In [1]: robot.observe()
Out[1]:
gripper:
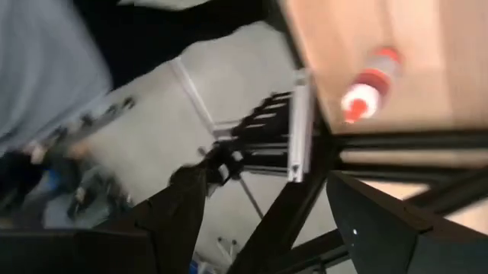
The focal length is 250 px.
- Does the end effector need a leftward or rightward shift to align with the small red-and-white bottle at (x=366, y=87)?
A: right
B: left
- A
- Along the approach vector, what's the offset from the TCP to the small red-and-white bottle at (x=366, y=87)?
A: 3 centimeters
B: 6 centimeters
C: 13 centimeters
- C
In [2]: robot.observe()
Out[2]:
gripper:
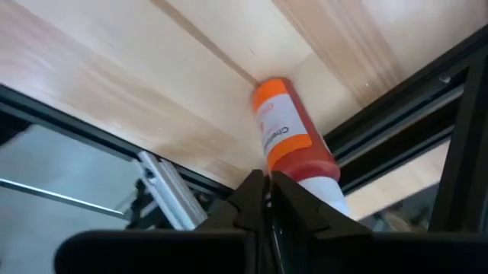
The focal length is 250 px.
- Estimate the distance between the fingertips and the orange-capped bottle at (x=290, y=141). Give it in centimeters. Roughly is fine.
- 3 centimeters
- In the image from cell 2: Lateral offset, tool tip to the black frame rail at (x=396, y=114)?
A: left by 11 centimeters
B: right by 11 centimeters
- B
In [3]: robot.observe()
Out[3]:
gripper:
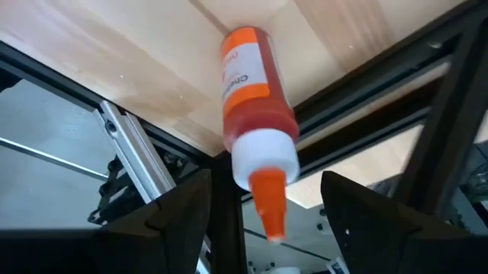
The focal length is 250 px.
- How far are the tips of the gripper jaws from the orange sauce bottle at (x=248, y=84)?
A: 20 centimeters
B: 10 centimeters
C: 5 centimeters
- C
